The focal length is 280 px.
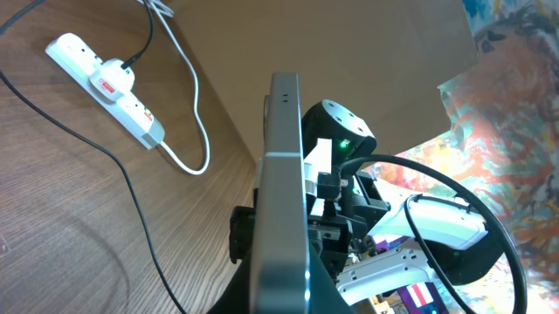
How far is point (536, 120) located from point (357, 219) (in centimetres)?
277.2

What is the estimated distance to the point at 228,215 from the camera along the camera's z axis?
66.4 cm

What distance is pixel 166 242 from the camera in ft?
1.445

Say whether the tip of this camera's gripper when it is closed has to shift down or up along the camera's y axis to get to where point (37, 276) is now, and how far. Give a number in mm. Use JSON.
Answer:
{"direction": "down", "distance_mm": 79}

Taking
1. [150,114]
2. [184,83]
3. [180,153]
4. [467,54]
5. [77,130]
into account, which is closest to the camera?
[77,130]

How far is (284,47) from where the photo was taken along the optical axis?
874mm

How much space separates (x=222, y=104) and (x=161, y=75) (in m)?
0.308

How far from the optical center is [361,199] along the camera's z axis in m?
0.315

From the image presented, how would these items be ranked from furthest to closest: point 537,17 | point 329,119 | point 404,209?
point 537,17, point 404,209, point 329,119

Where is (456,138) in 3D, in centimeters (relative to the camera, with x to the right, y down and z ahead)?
(145.0, -16.0, 231.3)

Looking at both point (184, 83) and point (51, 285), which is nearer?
point (51, 285)

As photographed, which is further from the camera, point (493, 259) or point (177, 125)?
point (177, 125)

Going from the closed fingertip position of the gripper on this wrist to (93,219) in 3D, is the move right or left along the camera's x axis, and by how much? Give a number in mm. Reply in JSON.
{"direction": "left", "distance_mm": 227}

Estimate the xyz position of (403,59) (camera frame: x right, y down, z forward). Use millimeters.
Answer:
(378, -299, 859)

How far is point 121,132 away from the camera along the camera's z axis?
0.456 meters

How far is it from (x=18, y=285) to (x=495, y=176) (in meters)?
2.950

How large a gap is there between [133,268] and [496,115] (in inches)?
107.56

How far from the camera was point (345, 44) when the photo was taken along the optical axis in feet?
2.808

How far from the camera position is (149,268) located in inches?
15.37

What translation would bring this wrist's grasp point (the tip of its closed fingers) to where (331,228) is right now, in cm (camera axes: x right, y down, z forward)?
(4.3, 2.5, 13.9)

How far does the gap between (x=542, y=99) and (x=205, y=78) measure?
2628mm

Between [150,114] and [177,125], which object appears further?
[177,125]

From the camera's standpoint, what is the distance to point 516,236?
2.508m

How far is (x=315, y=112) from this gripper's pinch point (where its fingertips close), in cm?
19.6

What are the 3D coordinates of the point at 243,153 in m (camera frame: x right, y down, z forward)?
(-0.122, -0.015, 0.940)

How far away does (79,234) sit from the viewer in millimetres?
320

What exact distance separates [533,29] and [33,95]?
114.43 inches
